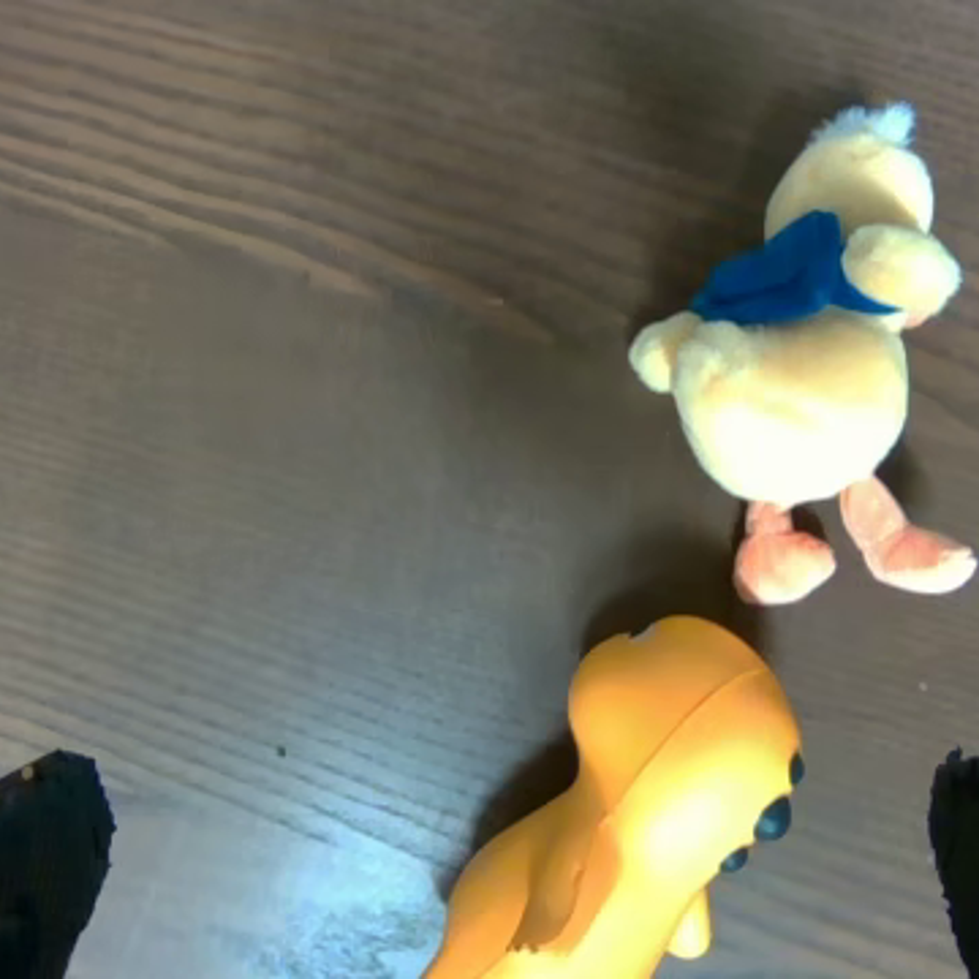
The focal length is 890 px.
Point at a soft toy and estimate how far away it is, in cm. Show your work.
Pixel: (779, 365)
Edges: (635, 367), (903, 349)
Size in the image = sqrt((903 - 635)^2 + (367 - 349)^2) = 269 px
Actual size: about 8.0 cm
Distance = focal length * actual size / size in the image = 890 * 8.0 / 269 = 26.5 cm
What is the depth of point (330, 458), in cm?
30.0
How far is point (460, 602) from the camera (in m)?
0.296
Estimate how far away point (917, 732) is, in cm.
29.4
